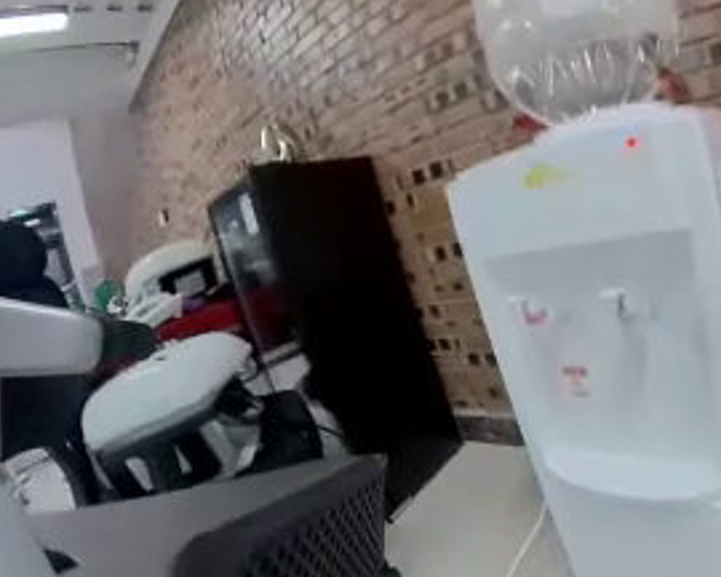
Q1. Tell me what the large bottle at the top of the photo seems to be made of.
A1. It seems to be made of clear plastic.

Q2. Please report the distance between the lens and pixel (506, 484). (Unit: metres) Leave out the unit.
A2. 1.105

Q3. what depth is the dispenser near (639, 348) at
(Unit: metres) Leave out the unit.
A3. 0.323

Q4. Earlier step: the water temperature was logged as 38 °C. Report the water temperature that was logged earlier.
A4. 38 °C

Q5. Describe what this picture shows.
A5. A tilted, blurry view of a room with a white water cooler, a tall black cabinet and white-backed chairs or similar equipment along a patterned brick-like wall.

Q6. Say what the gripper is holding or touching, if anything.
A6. Nothing that can be seen

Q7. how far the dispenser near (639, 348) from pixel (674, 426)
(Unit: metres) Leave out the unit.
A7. 0.103

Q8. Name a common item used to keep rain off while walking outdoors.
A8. An umbrella

